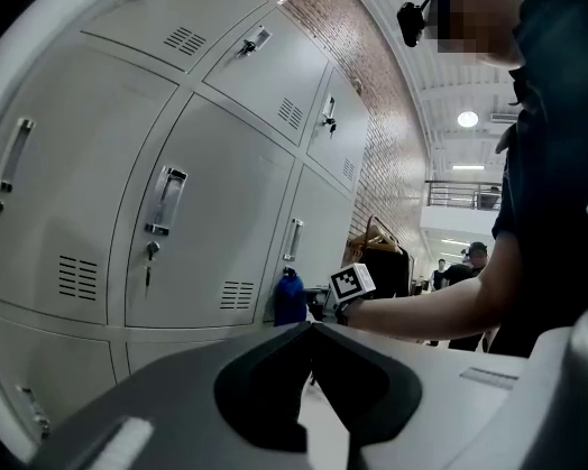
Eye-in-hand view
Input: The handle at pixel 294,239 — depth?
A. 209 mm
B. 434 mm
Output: B
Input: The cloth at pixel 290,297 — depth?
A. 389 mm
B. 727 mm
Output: A
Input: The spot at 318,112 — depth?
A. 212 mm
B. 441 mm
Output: B
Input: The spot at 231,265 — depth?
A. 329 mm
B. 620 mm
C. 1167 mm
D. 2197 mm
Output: A
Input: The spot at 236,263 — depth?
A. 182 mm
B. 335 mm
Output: B
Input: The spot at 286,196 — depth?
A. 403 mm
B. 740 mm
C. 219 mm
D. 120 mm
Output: A
